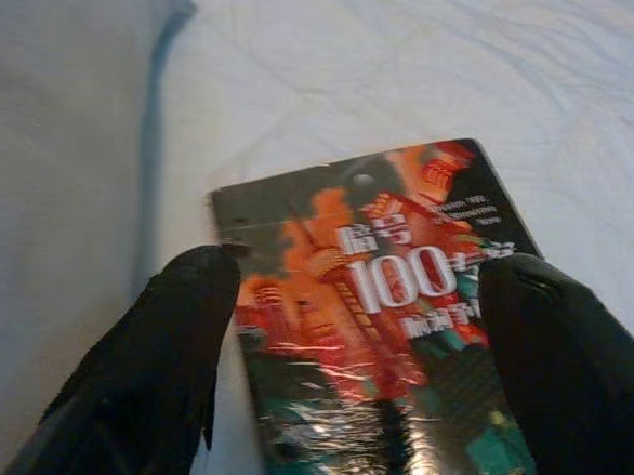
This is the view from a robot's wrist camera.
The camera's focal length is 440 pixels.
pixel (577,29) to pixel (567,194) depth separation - 7.4 centimetres.
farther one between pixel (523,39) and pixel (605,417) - Pixel (523,39).
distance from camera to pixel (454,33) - 29.3 centimetres.
